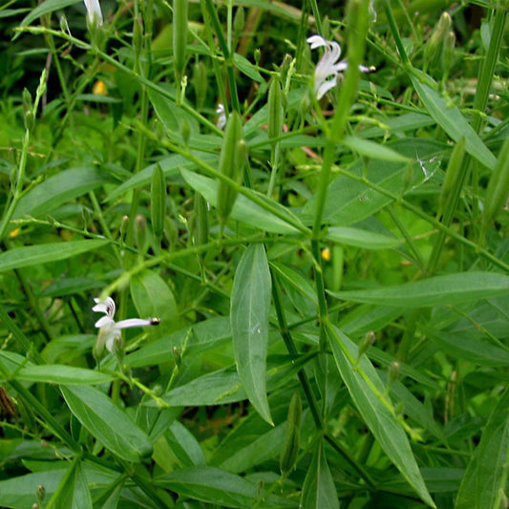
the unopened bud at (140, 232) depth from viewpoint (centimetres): 18.1
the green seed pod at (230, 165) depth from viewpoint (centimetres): 17.0
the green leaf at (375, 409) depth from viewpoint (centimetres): 18.1
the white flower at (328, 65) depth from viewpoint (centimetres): 19.5
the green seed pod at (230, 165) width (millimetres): 4
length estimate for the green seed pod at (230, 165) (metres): 0.019
